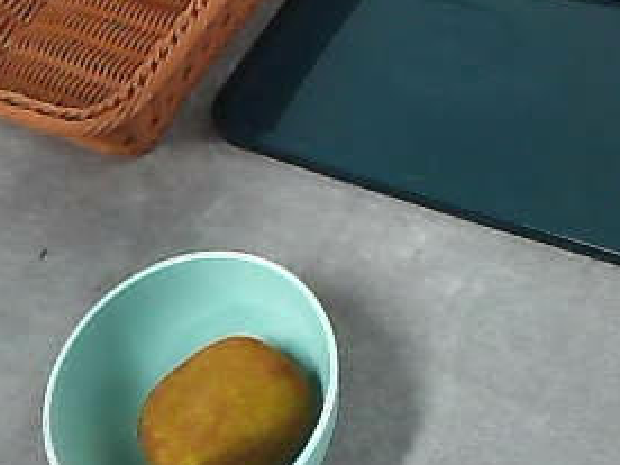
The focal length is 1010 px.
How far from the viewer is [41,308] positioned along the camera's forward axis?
1.683ft

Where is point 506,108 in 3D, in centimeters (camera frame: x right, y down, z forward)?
(10.0, -6.3, 51.1)

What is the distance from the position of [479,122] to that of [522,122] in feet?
0.069

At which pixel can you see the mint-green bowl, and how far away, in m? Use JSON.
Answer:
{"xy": [93, 439], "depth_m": 0.422}

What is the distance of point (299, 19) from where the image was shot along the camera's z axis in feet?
1.916

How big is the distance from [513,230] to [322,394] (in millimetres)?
120

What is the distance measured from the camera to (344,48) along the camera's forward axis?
0.561 m

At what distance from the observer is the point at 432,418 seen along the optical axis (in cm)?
43.4

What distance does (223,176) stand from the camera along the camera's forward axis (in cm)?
53.4

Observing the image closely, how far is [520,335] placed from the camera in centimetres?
44.4

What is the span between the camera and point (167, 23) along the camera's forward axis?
59.4cm

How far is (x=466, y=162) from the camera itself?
49.7 centimetres

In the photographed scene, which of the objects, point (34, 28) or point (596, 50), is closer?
point (596, 50)

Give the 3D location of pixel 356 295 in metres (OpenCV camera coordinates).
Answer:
(0.021, 0.029, 0.476)

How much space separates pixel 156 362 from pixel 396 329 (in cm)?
10.8

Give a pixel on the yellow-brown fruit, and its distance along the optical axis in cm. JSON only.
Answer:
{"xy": [230, 421], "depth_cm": 40.9}

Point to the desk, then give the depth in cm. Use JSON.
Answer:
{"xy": [506, 365], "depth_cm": 43.9}

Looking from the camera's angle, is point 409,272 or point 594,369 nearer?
point 594,369

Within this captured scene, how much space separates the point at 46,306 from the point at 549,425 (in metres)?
0.250

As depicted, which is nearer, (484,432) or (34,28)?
(484,432)
